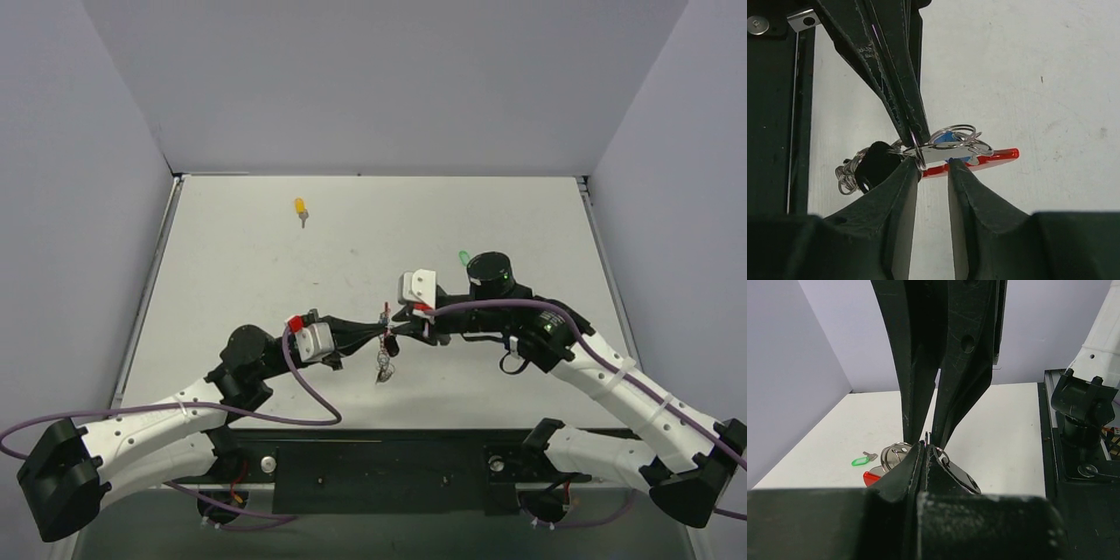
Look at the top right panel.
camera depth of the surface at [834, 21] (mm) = 117
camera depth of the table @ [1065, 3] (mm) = 538
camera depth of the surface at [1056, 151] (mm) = 460
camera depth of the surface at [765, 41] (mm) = 415
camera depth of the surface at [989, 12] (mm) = 500
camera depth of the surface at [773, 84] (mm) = 404
